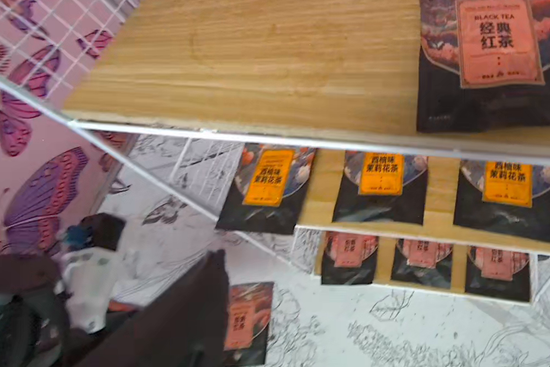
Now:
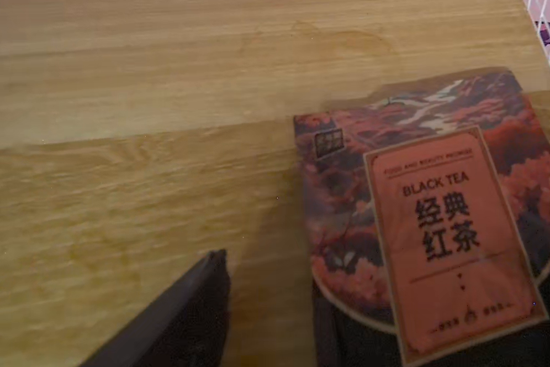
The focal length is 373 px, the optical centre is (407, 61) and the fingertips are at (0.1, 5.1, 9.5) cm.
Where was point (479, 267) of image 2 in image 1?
[510, 56]
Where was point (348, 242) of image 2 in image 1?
[440, 37]
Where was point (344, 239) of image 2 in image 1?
[439, 36]
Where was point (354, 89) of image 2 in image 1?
out of view
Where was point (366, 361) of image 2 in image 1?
[441, 81]
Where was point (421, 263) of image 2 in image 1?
[478, 49]
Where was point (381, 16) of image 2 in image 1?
out of view
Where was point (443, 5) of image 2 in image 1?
out of view
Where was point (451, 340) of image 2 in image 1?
[487, 82]
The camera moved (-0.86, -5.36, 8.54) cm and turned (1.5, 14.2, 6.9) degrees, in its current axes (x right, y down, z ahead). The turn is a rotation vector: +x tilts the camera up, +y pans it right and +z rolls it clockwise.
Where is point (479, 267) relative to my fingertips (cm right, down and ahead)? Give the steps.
Match in image 1: (510, 56)
Lens distortion: small
Without the rotation = (510, 56) rotated by (-1.5, -14.2, -6.9) degrees = (415, 59)
Shift in y = 59 - 267 = -208 px
Pixels from centre = 59 - 61 = -2 px
Depth = (focal length * move down - pixels from centre * move ahead) / shift = (373 * (-5.36) - (-2) * 8.54) / (-208) = (-1999.28 - (-17.08)) / (-208) = -1982.2 / (-208) = 9.5 cm
Right of the camera ~ 1.8 cm
Down from the camera ~ 4.9 cm
From the fingertips = (right, down, depth) - fingertips = (1.8, 4.9, 9.5) - (0.1, 5.1, 9.5) = (1.7, -0.2, 0.0) cm
Is that point where the fingertips would close? yes
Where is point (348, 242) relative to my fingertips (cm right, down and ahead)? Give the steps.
Match in image 1: (440, 37)
Lens distortion: small
Without the rotation = (440, 37) rotated by (-1.5, -14.2, -6.9) degrees = (345, 48)
Shift in y = 48 - 242 = -194 px
Pixels from centre = 48 - 61 = -13 px
Depth = (focal length * move down - pixels from centre * move ahead) / shift = (373 * (-5.36) - (-13) * 8.54) / (-194) = (-1999.28 - (-111.02)) / (-194) = -1888.26 / (-194) = 9.7 cm
Right of the camera ~ -1.6 cm
Down from the camera ~ 4.4 cm
From the fingertips = (right, down, depth) - fingertips = (-1.6, 4.4, 9.7) - (0.1, 5.1, 9.5) = (-1.7, -0.7, 0.2) cm
Is that point where the fingertips would close? yes
